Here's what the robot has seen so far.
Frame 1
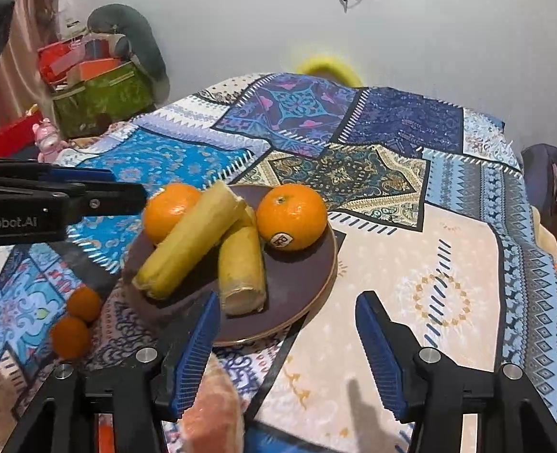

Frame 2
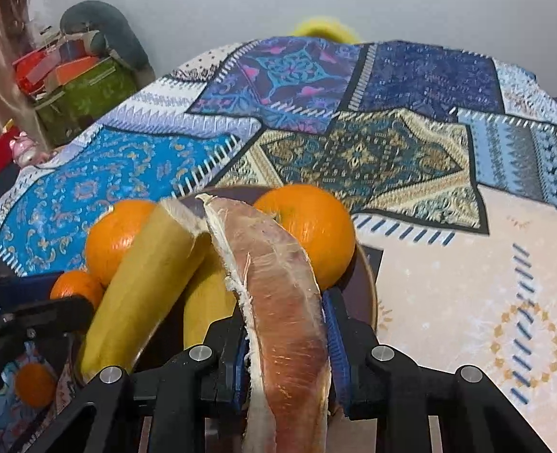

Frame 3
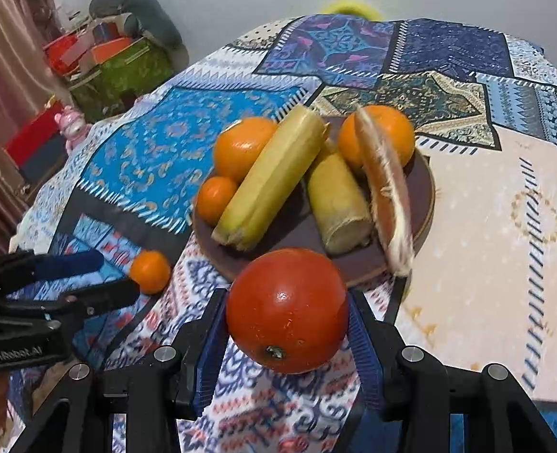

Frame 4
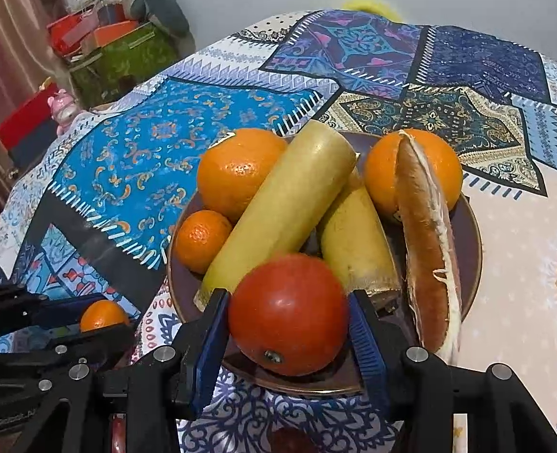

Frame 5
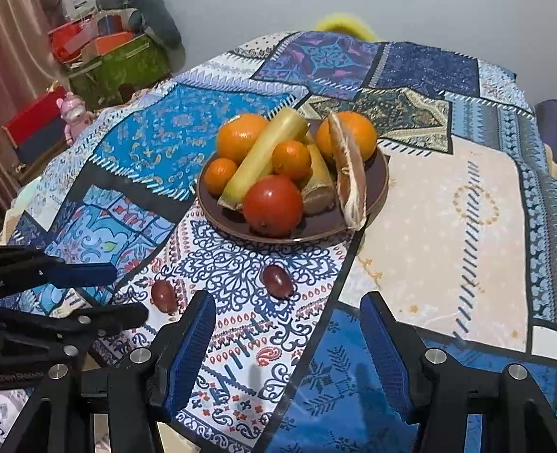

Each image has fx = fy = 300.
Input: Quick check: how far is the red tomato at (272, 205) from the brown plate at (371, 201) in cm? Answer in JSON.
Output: {"result_cm": 9.0}
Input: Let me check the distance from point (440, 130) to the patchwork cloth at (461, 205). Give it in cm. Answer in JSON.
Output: {"result_cm": 16.2}
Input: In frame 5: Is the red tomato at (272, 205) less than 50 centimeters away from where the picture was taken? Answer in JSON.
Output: {"result": true}
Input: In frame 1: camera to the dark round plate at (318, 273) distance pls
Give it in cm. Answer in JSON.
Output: {"result_cm": 23.8}
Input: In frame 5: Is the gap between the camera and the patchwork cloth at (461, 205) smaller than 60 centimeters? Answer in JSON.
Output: {"result": true}
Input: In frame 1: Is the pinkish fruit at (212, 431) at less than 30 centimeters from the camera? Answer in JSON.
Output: {"result": true}
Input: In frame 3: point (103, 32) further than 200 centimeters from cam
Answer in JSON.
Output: {"result": false}
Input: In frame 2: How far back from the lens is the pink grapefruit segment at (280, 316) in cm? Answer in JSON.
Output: {"result_cm": 9.3}
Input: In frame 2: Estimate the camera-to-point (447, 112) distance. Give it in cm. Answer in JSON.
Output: {"result_cm": 29.6}
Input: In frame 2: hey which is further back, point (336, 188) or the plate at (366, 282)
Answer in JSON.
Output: {"result": "point (336, 188)"}
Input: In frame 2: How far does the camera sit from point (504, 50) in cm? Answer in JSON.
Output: {"result_cm": 76.6}
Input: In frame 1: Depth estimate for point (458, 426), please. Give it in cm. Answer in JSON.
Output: {"result_cm": 4.6}
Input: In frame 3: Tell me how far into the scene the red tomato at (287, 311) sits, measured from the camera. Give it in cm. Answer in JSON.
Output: {"result_cm": 9.4}
